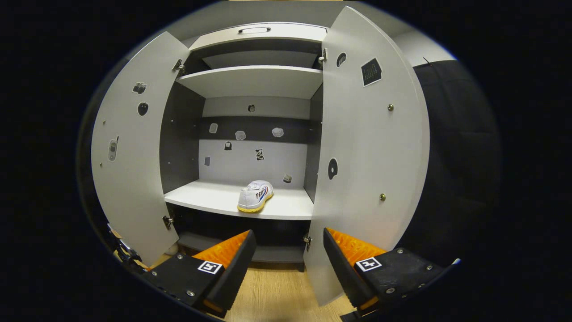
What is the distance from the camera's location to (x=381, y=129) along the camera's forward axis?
4.93 inches

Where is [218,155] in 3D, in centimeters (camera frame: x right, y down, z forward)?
(-32.2, -4.7, 61.0)

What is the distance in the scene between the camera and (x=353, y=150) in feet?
0.616

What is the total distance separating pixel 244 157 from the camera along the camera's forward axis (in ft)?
2.049

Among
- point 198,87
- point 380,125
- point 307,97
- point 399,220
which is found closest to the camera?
point 399,220

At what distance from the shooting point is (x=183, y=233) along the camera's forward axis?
0.401 m

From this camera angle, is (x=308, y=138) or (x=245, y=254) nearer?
(x=245, y=254)

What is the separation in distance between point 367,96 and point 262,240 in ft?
1.910

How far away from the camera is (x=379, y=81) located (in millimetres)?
111

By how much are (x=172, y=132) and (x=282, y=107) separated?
485 millimetres

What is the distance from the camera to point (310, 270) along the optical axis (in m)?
0.291

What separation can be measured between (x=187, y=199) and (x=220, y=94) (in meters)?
0.521

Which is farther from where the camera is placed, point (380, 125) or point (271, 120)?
point (271, 120)

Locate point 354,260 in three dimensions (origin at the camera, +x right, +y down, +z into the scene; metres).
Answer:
(0.052, 0.084, 0.077)

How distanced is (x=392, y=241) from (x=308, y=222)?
0.320m

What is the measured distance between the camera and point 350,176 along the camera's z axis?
0.633 ft

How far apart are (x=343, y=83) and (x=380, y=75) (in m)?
0.113

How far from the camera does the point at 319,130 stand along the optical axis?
1.427ft

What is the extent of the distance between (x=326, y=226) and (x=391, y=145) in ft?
0.719

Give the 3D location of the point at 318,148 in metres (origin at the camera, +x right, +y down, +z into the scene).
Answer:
(0.100, -0.057, 0.435)

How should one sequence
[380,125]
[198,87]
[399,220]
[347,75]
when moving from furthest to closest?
1. [198,87]
2. [347,75]
3. [380,125]
4. [399,220]

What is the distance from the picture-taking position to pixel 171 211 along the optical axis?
36.6cm
